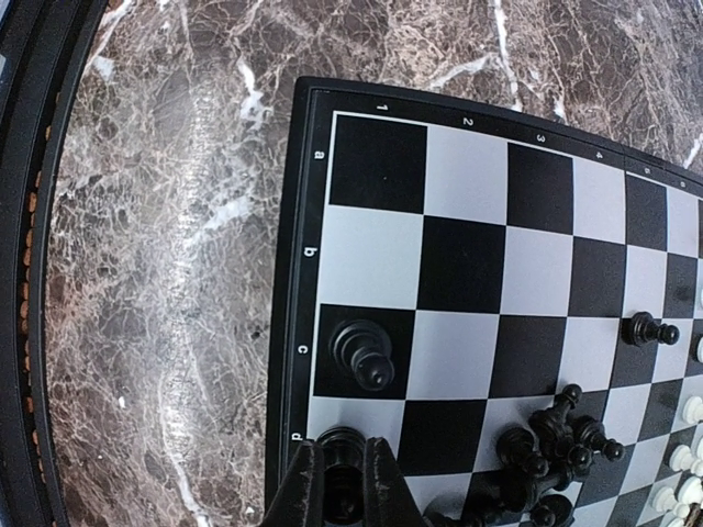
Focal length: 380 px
Q1. Depth of the spot at x=651, y=425 from the viewer?
A) 13.3 cm B) 3.3 cm C) 26.9 cm D) 6.6 cm
A1. A

Q2. What's the depth of the spot at x=103, y=113 in this frame?
A) 12.8 cm B) 30.3 cm C) 19.7 cm D) 46.6 cm
A2. A

Q3. What is the Euclidean distance between the spot at x=651, y=425 and the black pawn at pixel x=648, y=329?
A) 12.8 cm B) 6.2 cm C) 26.6 cm D) 3.0 cm
A3. B

Q4. From the camera, how far is the black pawn at pixel x=648, y=329?
A) 3.6 cm B) 6.6 cm C) 12.1 cm
A4. C

